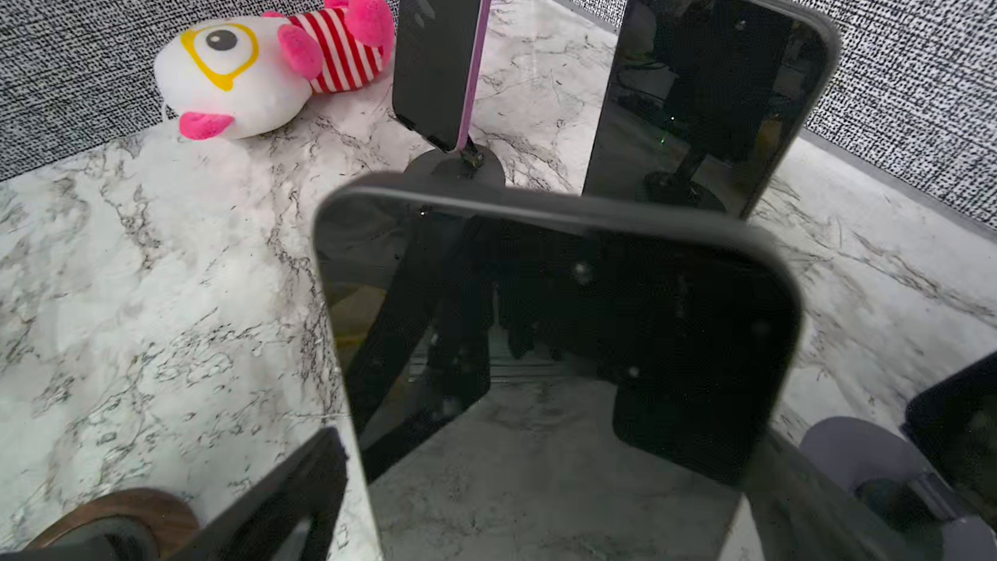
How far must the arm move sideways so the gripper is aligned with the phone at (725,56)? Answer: right 2.4 inches
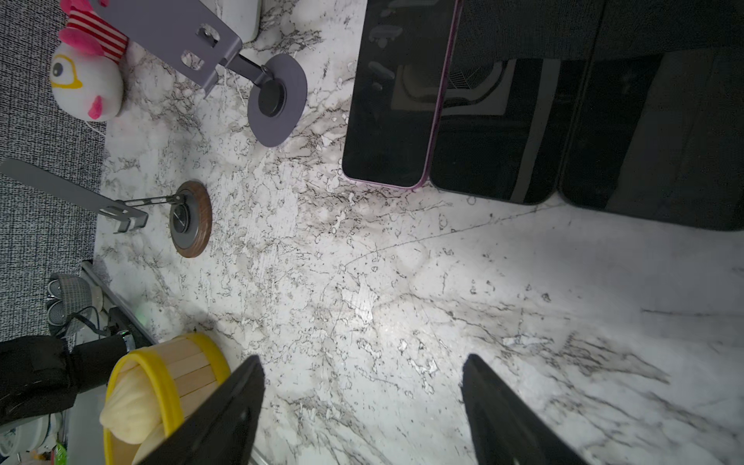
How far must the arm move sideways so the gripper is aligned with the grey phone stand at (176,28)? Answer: left 5.3 inches
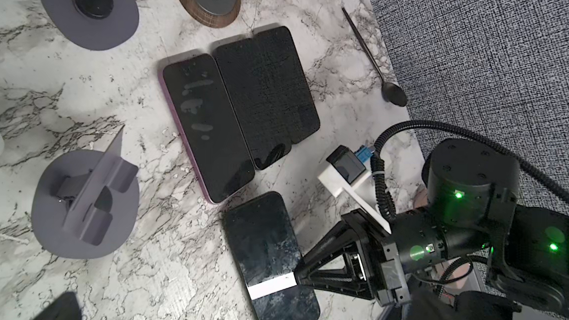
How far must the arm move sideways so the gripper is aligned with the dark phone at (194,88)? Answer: left 1.9 inches
